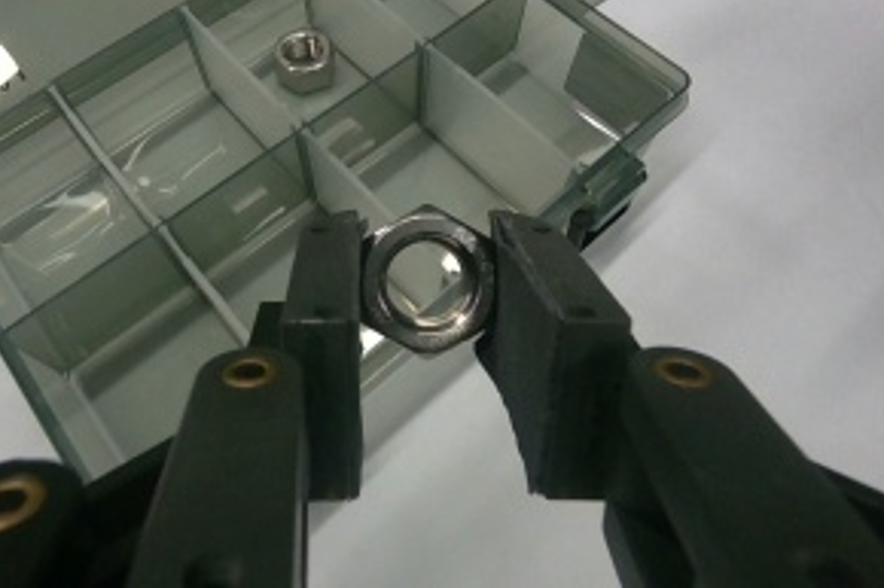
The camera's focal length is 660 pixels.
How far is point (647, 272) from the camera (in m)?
0.210
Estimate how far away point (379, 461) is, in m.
0.186
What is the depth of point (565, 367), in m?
0.065
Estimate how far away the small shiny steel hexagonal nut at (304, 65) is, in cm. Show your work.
Real size ≈ 2.4 cm
Endpoints: (304, 28), (304, 92)
Size in pixels = 92 - 28 = 64 px
Depth = focal length · real size / size in pixels = 660 · 2.4 / 64 = 24.8 cm
